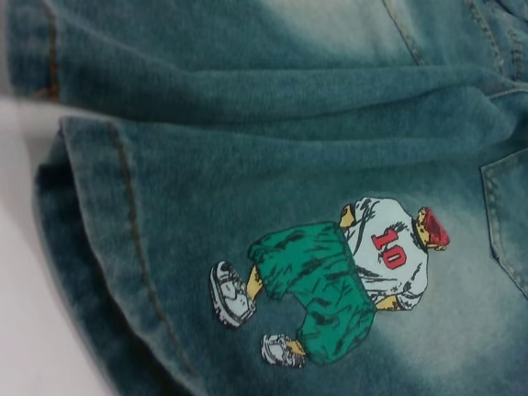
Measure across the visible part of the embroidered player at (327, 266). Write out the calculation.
Real size ≈ 5.6 cm
Opposite edges: (304, 226), (366, 336)
Apparent size = √((366 − 304)² + (336 − 226)²) = 126 px
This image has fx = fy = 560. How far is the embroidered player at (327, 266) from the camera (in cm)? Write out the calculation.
Distance = focal length × real size ÷ apparent size = 560 × 5.6 ÷ 126 = 24.9 cm
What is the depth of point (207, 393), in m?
0.188
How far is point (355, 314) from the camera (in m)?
0.248
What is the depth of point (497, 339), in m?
0.310
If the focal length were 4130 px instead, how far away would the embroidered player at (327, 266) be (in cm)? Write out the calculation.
Distance = focal length × real size ÷ apparent size = 4130 × 5.6 ÷ 126 = 183.6 cm
